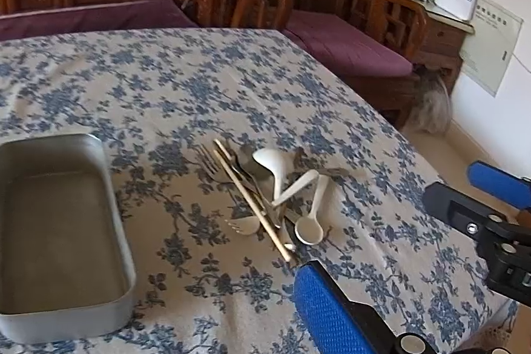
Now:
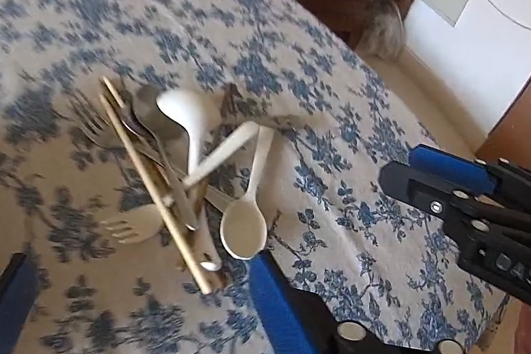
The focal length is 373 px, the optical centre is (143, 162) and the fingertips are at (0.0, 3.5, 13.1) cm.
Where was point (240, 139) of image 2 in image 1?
[305, 181]
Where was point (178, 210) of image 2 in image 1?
[269, 218]
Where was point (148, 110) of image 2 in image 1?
[247, 160]
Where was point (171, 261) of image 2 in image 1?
[264, 248]
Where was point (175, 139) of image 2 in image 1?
[265, 180]
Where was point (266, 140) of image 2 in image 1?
[323, 183]
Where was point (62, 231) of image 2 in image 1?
[196, 228]
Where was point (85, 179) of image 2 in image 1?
[208, 200]
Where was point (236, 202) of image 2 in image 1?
[303, 218]
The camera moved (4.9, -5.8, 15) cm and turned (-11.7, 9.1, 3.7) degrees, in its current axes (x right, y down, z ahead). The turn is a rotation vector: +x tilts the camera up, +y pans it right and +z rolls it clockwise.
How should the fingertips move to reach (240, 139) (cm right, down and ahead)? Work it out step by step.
Same point in image 1: (305, 181)
Lens distortion: large, but it has little effect on this depth
With the camera's turn undone = (305, 181) rotated by (11.7, -9.1, -3.7) degrees = (238, 97)
Disparity in y = 97 - 139 = -42 px
Pixels from centre = 97 - 162 = -65 px
Depth = (focal length * move down - pixels from centre * move ahead) / disparity = (373 * (-5.8) - (-65) * 15) / (-42) = (-2163.4 - (-975)) / (-42) = -1188.4 / (-42) = 28.3 cm
Right of the camera ≈ 7.6 cm
Down from the camera ≈ -1.7 cm
From the fingertips = (right, down, depth) - fingertips = (7.6, -1.7, 28.3) - (0.0, 3.5, 13.1) = (7.6, -5.2, 15.2) cm
Between the fingers? no
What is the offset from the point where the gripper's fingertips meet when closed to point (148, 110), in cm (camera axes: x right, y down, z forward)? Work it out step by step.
Same point in image 1: (247, 160)
Lens distortion: too large to triangulate
Depth by eye ≈ 31.1 cm
Right of the camera = (x - centre x) * depth / focal length = (148 - 143) * 31.1 / 373 = 0.4 cm
Down from the camera = (y - centre y) * depth / focal length = (110 - 162) * 31.1 / 373 = -4.3 cm
From the fingertips = (right, down, depth) - fingertips = (0.4, -4.3, 31.1) - (0.0, 3.5, 13.1) = (0.4, -7.8, 18.0) cm
Between the fingers? no
